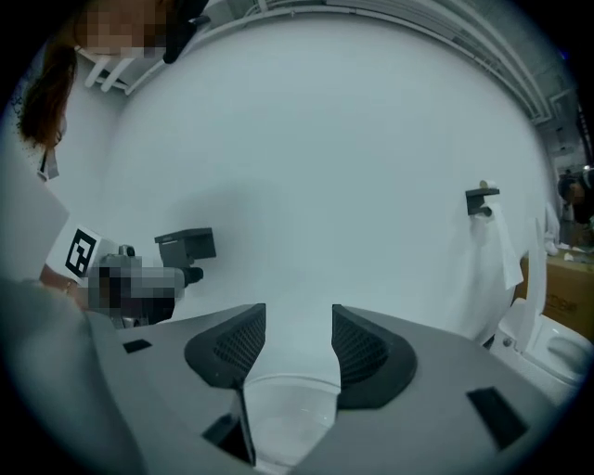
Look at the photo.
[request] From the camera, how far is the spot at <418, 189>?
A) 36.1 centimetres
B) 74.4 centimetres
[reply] A) 36.1 centimetres
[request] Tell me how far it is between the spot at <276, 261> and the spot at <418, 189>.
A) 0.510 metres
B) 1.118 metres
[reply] A) 0.510 metres
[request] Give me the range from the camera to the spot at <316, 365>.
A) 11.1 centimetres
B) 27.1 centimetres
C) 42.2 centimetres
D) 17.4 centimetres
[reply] C) 42.2 centimetres
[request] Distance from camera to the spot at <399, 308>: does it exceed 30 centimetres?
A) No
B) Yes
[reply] B) Yes
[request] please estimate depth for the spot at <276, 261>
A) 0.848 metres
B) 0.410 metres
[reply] B) 0.410 metres
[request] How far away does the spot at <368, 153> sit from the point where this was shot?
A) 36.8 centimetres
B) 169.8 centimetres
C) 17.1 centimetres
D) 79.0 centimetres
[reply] A) 36.8 centimetres
